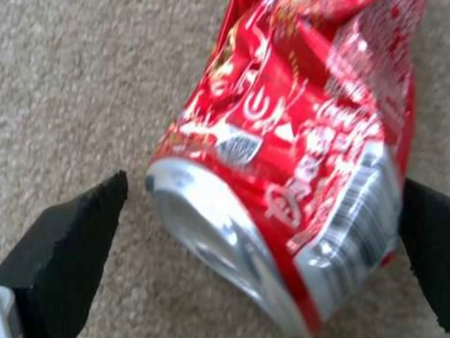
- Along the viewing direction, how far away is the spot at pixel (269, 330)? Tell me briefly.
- Depth: 110 millimeters.
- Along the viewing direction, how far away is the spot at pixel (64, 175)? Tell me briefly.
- Depth: 128 millimeters.
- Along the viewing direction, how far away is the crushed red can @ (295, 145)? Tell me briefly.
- Depth: 86 millimeters.
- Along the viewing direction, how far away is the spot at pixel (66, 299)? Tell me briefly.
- Depth: 84 millimeters.
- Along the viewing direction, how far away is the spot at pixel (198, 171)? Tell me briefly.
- Depth: 89 millimeters.
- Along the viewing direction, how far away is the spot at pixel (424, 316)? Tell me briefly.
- Depth: 109 millimeters.
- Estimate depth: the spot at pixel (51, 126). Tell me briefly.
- That's 134 millimeters.
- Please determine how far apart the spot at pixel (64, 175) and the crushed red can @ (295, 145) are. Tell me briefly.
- My estimate is 94 millimeters.
